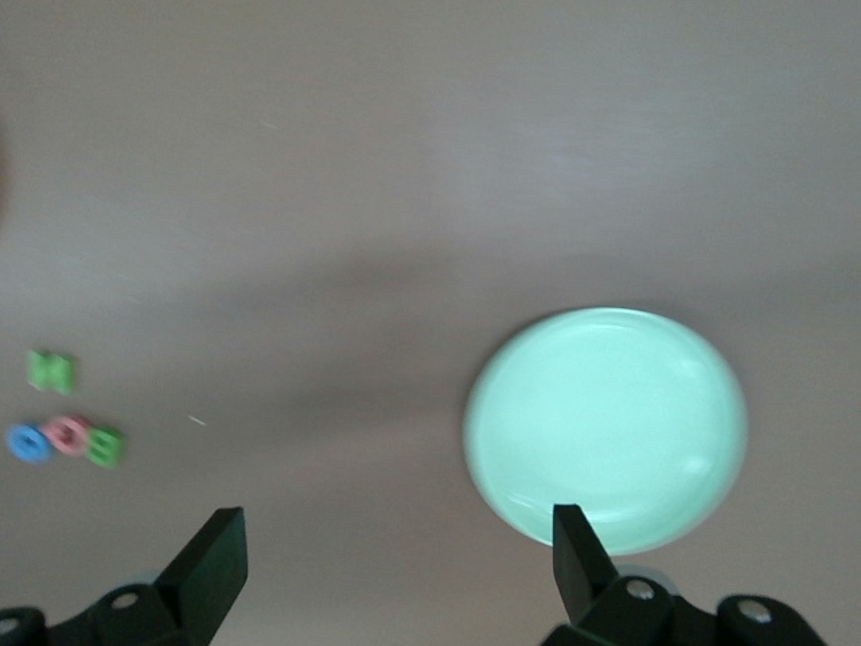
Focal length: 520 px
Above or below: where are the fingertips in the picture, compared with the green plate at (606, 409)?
below
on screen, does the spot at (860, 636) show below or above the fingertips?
below
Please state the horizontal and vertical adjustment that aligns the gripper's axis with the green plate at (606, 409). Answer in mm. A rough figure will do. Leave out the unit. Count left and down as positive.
[-147, 34]
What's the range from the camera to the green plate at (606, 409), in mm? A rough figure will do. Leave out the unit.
404
